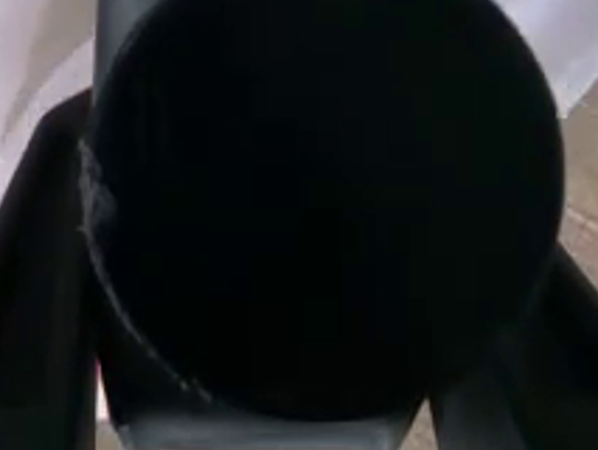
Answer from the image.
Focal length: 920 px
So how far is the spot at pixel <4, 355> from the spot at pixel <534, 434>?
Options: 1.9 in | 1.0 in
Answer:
1.9 in
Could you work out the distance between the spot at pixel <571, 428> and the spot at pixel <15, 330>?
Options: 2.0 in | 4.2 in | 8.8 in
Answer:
2.0 in
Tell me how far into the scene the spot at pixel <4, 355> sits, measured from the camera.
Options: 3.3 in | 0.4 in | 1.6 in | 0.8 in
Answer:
3.3 in
